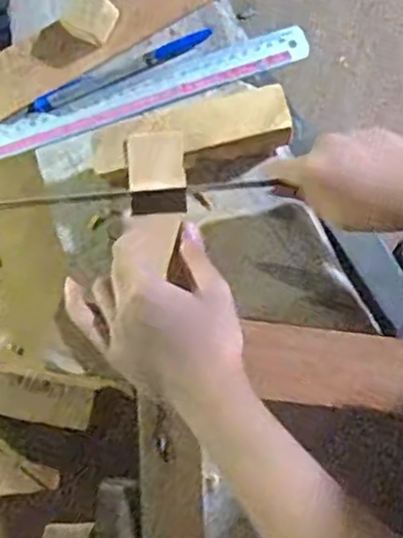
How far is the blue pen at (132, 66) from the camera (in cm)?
52.6
